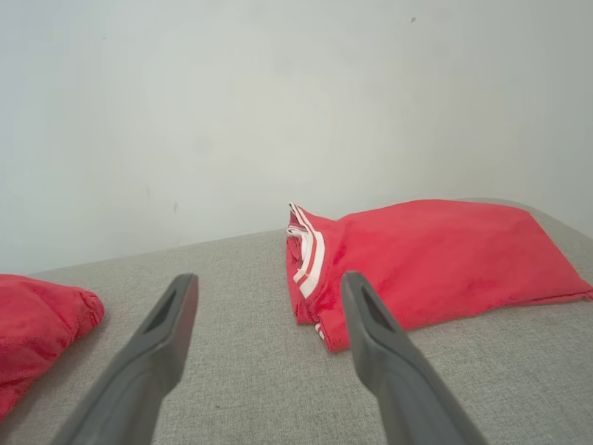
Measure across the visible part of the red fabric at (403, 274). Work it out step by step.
Physical size ≈ 20.4 cm
Edge pixels: (289, 279), (573, 267)
Size in the image = √((573 − 289)² + (279 − 267)²) = 284 px
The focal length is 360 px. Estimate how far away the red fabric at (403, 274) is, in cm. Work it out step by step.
Distance from the camera = focal length × physical size / size in the image = 360 × 20.4 / 284 = 25.9 cm
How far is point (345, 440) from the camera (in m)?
0.18
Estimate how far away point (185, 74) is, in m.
0.47
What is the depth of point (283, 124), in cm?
50.1
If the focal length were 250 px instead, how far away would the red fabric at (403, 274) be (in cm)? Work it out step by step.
Distance from the camera = focal length × physical size / size in the image = 250 × 20.4 / 284 = 18.0 cm
